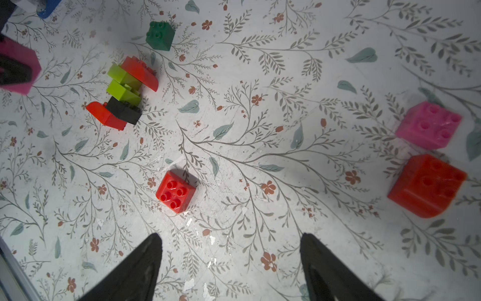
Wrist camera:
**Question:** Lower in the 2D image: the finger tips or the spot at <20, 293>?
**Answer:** The spot at <20, 293>

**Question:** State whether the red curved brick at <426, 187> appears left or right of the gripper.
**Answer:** Right

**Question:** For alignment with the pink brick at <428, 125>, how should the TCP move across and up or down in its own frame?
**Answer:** 181mm to the right, 35mm up

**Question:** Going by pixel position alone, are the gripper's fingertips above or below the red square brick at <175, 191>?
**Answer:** Below

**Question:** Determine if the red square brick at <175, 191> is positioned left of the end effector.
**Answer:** Yes

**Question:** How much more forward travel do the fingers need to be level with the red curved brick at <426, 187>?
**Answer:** Approx. 59mm

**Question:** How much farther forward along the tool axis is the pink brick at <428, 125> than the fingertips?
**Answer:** Approx. 88mm

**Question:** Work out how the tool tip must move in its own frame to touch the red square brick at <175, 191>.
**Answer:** 73mm to the left, 52mm down, 103mm forward

